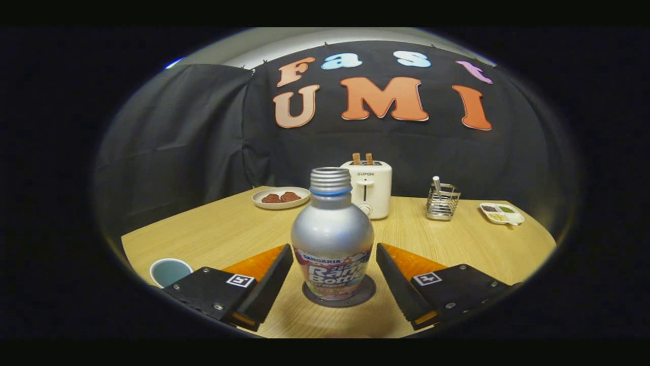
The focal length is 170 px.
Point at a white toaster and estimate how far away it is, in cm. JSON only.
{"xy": [374, 185], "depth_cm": 39.4}
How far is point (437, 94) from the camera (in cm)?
48.7
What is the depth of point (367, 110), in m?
0.647
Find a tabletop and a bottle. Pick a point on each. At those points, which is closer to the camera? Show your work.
Tabletop: at (457, 239), depth ~ 27.6 cm
Bottle: at (332, 239), depth ~ 11.3 cm
Compare the depths: 11.3 < 27.6
Closer: bottle
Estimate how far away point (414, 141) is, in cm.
61.6
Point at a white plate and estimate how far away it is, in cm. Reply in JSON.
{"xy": [299, 191], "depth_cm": 66.3}
